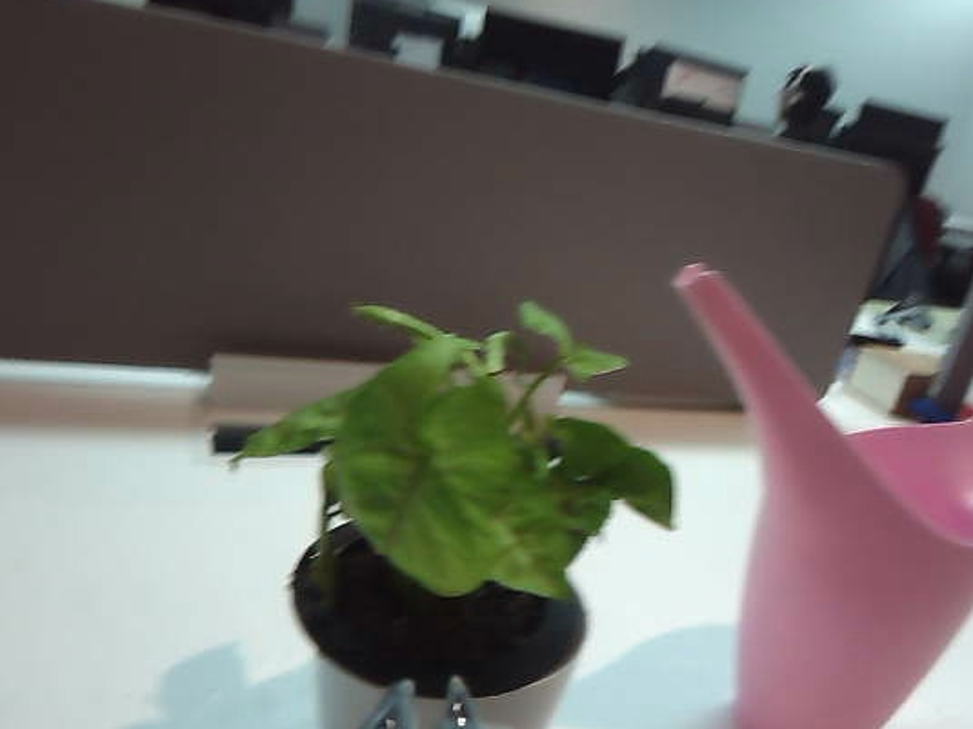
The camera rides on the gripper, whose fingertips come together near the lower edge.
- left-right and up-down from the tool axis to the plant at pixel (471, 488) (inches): 0.2 left / 2.8 down
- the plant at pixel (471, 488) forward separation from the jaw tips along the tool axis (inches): 5.6
